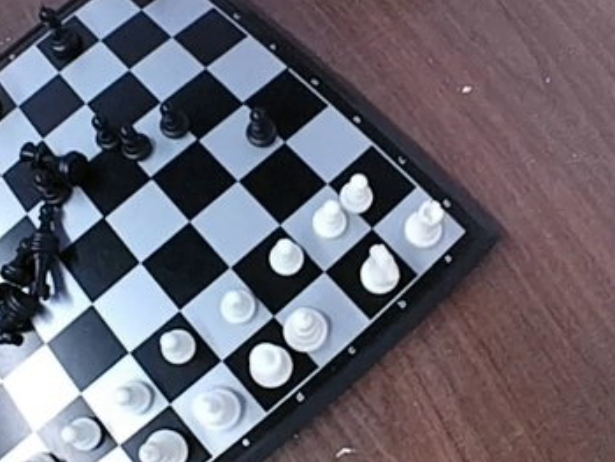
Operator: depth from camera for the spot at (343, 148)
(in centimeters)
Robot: 30.1 cm
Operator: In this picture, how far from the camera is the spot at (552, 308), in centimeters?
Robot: 28.9 cm
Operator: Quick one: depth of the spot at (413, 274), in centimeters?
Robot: 28.0 cm
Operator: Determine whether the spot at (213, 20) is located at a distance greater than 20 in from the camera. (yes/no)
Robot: no
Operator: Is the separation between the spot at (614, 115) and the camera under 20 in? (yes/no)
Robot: yes
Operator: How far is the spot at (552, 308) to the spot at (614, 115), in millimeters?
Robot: 127 mm
